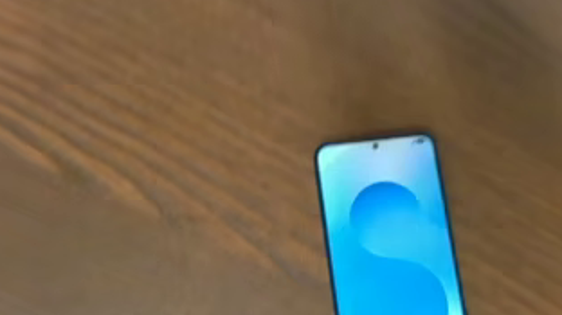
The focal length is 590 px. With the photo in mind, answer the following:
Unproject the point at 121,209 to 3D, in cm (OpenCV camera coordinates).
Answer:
(-8.6, 2.9, 34.7)

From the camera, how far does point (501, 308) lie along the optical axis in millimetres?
333

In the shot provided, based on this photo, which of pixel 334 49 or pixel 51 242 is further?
pixel 334 49

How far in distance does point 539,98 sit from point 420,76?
82mm

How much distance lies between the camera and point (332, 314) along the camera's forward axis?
33.2cm

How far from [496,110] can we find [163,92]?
0.207 meters

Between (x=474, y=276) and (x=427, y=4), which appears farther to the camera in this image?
(x=427, y=4)

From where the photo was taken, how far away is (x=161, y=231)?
1.128 feet

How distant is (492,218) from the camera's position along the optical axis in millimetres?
347

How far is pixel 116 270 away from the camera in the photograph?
13.31 inches

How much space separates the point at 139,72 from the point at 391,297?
0.198 metres

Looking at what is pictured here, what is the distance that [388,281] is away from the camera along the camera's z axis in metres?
0.329

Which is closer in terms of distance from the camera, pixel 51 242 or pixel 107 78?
pixel 51 242

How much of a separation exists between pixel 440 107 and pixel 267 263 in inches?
5.73

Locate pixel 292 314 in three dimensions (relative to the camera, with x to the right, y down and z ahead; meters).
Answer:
(0.008, 0.088, 0.332)

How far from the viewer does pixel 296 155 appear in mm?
356

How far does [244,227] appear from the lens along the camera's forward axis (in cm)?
34.5

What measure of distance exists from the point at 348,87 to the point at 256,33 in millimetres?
66

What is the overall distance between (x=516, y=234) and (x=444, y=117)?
3.42 inches

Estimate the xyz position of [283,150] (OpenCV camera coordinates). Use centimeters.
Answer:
(0.3, -0.4, 35.7)

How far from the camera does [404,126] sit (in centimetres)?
36.2
